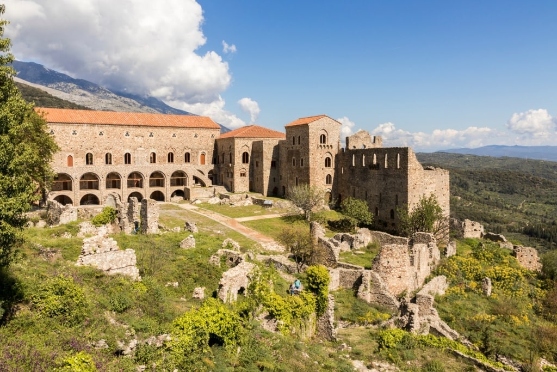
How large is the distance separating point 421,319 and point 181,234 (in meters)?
12.2

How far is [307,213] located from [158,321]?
91.2 ft

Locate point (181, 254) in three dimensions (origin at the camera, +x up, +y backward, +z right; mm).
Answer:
(-3142, -16844, -4461)

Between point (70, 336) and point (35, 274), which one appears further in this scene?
point (35, 274)

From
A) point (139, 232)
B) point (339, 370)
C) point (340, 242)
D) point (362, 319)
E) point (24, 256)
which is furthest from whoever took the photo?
point (340, 242)

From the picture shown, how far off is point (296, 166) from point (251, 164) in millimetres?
8552

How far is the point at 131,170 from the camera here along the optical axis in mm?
49094

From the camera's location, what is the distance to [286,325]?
13.4 meters

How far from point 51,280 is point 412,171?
3055 centimetres

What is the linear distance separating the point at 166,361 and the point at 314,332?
693 centimetres

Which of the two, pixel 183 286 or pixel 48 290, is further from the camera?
pixel 183 286

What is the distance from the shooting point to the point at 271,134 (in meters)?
53.4

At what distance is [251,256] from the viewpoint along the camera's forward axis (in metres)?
20.4

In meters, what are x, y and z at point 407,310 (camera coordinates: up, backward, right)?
(-5.20, -15.30, 5.40)

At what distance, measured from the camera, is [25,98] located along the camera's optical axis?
77125 mm

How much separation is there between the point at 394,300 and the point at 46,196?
1510 inches

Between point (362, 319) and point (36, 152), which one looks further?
point (36, 152)

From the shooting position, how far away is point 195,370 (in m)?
8.91

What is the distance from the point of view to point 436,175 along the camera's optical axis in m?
35.5

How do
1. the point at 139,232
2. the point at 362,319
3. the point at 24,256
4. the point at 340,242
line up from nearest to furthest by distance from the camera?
the point at 24,256, the point at 362,319, the point at 139,232, the point at 340,242

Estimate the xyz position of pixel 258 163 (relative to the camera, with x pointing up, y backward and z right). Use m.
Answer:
(3.16, -50.34, -2.74)

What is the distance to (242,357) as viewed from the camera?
9945 millimetres

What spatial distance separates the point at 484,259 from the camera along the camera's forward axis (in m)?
23.5
